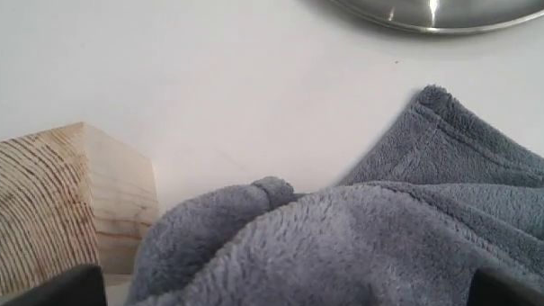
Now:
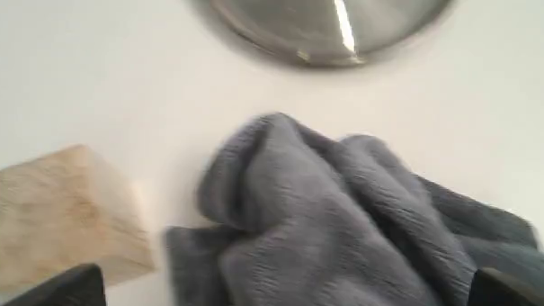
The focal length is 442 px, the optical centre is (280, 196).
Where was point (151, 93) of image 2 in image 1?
[183, 49]
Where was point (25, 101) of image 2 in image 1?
[36, 49]
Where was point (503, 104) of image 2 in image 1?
out of view
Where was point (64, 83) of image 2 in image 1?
[81, 29]
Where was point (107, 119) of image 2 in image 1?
[129, 79]
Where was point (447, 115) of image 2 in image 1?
out of view
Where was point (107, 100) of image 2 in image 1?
[130, 55]
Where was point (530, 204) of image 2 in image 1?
out of view
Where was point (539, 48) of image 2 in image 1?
out of view
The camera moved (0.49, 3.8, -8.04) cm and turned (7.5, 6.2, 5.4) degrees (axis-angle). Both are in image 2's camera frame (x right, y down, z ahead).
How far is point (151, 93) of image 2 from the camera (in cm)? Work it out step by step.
Match in image 1: (183, 49)
Lens distortion: small
Corrected for the turn = (183, 49) rotated by (-7.5, -6.2, -5.4) degrees = (125, 119)
Parallax in x = 125 − 151 = -26 px
Pixels from centre = 125 − 280 = -155 px
Depth = (focal length × move right − pixels from centre × move ahead) / parallax = (442 × 0.49 − (-155) × (-8.04)) / (-26) = (216.58 − 1246.2) / (-26) = -1029.62 / (-26) = 39.6 cm
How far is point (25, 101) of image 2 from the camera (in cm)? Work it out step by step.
Match in image 1: (36, 49)
Lens distortion: small
Corrected for the turn = (36, 49) rotated by (-7.5, -6.2, -5.4) degrees = (-32, 129)
Parallax in x = -32 − 25 = -57 px
Pixels from centre = -32 − 280 = -312 px
Depth = (focal length × move right − pixels from centre × move ahead) / parallax = (442 × 0.49 − (-312) × (-8.04)) / (-57) = (216.58 − 2508.48) / (-57) = -2291.9 / (-57) = 40.2 cm
